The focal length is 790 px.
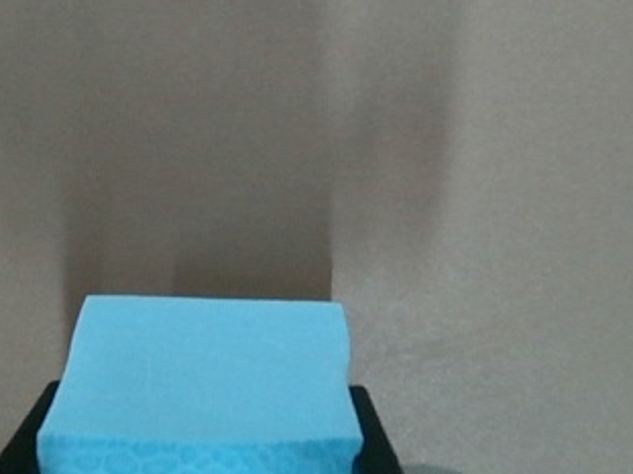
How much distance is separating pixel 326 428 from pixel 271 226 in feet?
0.226

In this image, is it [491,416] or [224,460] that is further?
[491,416]

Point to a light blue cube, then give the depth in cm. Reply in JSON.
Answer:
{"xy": [194, 472], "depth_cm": 12.7}

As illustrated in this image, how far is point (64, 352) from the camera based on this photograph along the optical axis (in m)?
0.197

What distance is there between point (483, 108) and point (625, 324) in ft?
0.211

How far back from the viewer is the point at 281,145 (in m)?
0.187

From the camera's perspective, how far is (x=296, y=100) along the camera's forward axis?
0.605ft

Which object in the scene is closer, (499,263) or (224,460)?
(224,460)

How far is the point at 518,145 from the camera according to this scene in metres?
0.189

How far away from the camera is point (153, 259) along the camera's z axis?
192mm

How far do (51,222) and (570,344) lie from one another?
5.14 inches

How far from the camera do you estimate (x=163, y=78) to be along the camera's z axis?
0.596ft

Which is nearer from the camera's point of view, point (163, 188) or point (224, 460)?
point (224, 460)

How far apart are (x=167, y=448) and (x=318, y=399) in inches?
1.12

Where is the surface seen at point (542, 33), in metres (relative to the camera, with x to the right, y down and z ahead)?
(0.052, -0.048, 0.183)

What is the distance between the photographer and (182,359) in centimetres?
15.0

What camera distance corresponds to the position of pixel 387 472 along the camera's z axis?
0.131 meters

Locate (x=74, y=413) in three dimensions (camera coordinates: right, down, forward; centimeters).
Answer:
(-4.0, 2.9, 13.1)
